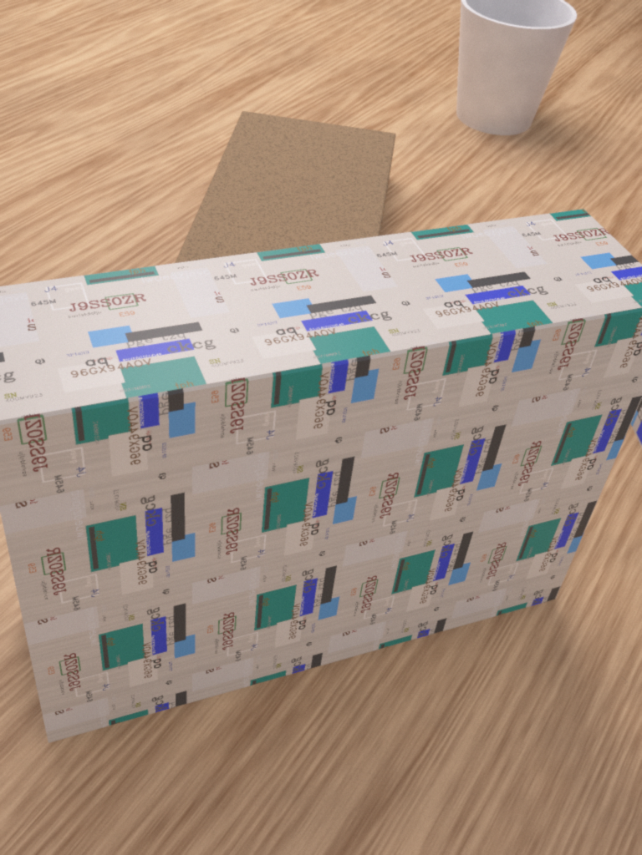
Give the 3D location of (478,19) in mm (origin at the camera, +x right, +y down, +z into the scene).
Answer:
(108, -281, 660)

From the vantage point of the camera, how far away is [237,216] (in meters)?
0.54

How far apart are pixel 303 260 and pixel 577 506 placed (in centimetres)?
14.4

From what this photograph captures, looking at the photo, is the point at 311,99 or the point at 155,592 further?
the point at 311,99

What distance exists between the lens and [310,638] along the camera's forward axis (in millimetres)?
353

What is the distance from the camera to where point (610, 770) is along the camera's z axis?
34.9 cm

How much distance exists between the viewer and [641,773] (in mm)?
349

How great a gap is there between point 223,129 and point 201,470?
47.0 cm

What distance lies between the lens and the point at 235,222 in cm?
53.3

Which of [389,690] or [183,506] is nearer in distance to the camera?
[183,506]

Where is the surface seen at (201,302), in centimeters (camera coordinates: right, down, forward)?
(-3.4, -3.6, 27.5)

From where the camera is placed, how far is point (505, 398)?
0.978 feet

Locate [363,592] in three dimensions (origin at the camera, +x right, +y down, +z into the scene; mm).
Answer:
(15, 59, 344)

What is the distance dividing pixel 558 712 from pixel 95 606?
0.18 meters

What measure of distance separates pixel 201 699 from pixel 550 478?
0.493 feet

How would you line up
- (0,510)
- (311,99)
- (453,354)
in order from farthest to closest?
1. (311,99)
2. (453,354)
3. (0,510)

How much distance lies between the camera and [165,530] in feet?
0.93

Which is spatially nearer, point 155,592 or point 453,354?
point 453,354

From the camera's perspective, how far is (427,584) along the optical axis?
1.171 feet

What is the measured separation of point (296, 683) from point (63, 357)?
0.17 m

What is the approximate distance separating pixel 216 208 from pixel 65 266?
9.2cm

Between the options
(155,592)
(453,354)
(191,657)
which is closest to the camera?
(453,354)

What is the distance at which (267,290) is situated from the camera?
0.28 metres
